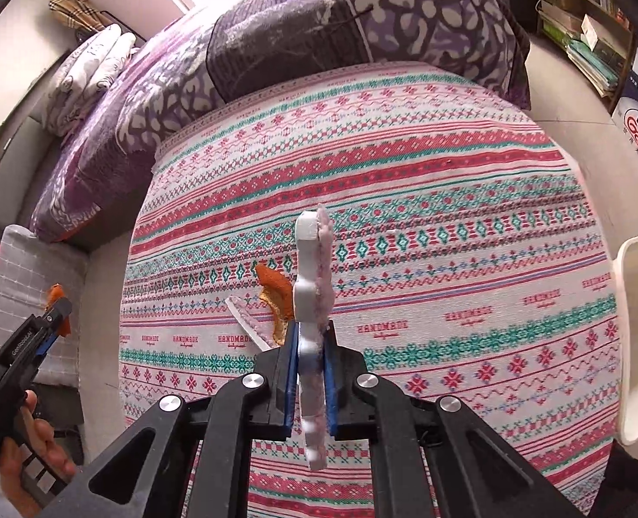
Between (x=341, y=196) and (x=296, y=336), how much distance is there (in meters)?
0.178

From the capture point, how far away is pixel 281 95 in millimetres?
335

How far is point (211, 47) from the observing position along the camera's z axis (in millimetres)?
343

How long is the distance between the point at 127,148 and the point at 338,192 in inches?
20.95

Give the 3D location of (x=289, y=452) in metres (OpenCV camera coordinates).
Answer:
(-0.025, 0.172, 0.192)

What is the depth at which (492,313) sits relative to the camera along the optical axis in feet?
0.577

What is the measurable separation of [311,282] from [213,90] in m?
0.461

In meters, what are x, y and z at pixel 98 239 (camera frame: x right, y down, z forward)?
(-0.928, -0.089, 0.843)

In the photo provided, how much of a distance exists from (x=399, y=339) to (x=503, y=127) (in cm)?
24.9

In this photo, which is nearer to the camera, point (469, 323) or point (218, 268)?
point (469, 323)

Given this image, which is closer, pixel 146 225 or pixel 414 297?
pixel 414 297

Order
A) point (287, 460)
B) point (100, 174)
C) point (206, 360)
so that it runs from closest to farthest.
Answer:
point (287, 460) → point (206, 360) → point (100, 174)

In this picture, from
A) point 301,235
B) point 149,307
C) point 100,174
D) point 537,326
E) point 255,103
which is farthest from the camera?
point 100,174

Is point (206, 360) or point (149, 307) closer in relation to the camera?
point (206, 360)

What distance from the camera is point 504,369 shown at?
0.158m

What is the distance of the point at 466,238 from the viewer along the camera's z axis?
199mm

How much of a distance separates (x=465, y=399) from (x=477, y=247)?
0.403 feet

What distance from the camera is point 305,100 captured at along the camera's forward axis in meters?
0.307

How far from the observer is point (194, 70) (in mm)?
353

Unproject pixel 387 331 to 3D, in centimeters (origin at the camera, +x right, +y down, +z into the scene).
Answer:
(5.4, 5.7, 20.2)

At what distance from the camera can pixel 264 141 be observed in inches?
11.87

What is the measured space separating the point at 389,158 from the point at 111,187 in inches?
27.70

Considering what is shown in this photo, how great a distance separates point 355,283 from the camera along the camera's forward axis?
0.727ft
